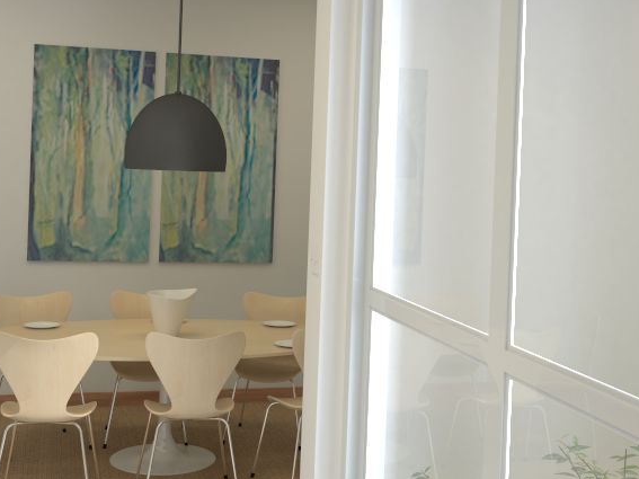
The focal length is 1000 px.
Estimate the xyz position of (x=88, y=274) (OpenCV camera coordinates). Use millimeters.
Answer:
(-1630, 242, 7121)

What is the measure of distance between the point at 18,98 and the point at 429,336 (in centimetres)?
443

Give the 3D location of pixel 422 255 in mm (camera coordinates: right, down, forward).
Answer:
(366, 55, 3559)

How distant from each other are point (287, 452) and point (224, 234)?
1.79m

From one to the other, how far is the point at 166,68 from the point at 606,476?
538cm

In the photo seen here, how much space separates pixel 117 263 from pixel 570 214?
16.7ft

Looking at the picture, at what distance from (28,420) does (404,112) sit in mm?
2577

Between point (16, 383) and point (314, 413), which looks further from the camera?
point (16, 383)

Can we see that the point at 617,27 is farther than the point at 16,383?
No

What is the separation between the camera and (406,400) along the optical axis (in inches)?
146

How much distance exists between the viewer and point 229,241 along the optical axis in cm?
733

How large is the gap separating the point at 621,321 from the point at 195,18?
5.42 metres

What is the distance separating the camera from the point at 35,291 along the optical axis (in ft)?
23.1

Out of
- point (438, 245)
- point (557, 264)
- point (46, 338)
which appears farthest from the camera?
point (46, 338)

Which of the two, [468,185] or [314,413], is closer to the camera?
[468,185]

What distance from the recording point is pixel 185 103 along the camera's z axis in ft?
18.7

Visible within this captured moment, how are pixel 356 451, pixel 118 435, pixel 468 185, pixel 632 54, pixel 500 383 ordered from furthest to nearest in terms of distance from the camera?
pixel 118 435 → pixel 356 451 → pixel 468 185 → pixel 500 383 → pixel 632 54

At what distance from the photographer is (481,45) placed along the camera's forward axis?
306 cm

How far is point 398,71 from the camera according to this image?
3.83 metres

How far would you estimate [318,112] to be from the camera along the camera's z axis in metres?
4.39

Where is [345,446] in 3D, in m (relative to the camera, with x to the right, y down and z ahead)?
(0.11, 0.86, 4.24)

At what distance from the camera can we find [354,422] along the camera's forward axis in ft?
13.8

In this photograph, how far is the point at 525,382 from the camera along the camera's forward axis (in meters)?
2.75
